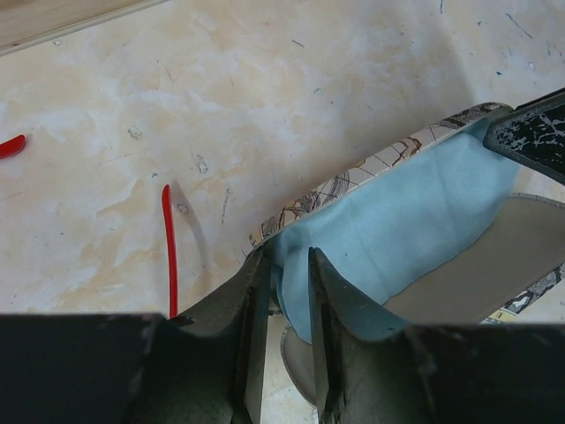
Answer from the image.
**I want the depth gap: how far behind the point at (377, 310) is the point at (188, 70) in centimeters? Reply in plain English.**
By about 10.6 centimetres.

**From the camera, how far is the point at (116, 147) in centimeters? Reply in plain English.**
Estimated at 17.8 centimetres.

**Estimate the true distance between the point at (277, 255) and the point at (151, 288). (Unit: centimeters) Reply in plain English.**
About 7.2 centimetres, straight-line.

